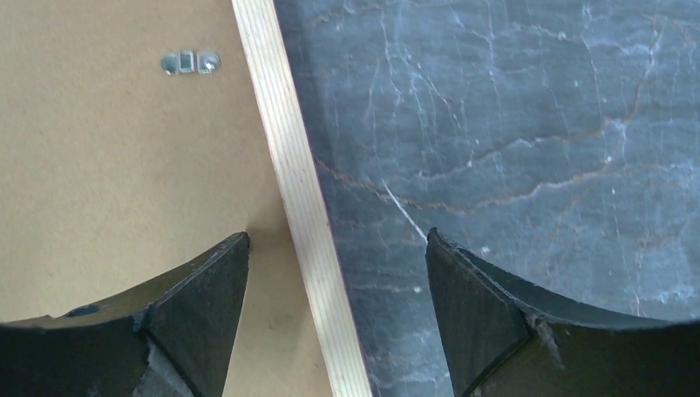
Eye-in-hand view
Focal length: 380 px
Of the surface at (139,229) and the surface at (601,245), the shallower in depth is the surface at (139,229).
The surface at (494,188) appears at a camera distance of 0.169 m.
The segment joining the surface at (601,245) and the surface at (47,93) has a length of 0.242 m.
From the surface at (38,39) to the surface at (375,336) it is 0.182 m.
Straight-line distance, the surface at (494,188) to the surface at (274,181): 0.096 m.
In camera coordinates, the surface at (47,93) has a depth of 0.142 m.
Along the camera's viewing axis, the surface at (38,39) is 0.141 m out.
